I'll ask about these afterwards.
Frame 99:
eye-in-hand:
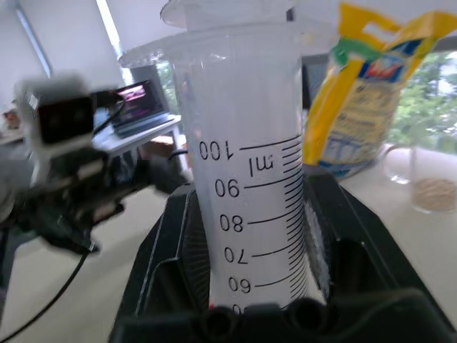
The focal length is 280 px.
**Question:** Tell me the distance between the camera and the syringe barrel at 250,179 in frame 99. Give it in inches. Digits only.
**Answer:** 2.9

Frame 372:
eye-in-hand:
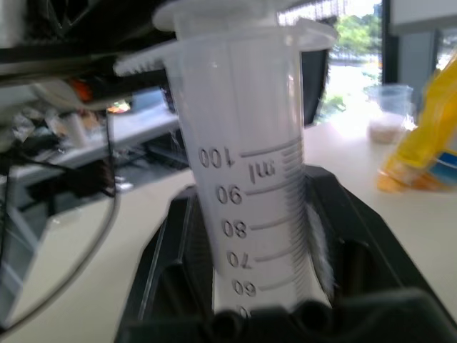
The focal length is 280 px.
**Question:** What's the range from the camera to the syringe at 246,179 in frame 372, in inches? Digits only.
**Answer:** 2.9

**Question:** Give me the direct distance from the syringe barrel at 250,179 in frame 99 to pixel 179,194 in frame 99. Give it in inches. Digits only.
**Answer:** 1.0

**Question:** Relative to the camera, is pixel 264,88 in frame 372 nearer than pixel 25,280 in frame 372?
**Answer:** yes

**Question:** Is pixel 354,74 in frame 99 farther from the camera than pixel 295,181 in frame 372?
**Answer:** yes

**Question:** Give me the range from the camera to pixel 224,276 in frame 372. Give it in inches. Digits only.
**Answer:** 3.4

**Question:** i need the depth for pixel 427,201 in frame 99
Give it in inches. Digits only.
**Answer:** 15.0

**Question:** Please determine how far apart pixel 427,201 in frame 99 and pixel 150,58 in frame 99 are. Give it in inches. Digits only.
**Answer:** 16.9

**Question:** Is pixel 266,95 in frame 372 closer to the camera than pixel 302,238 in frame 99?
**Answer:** yes

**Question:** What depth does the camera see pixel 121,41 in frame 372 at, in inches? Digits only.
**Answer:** 3.1

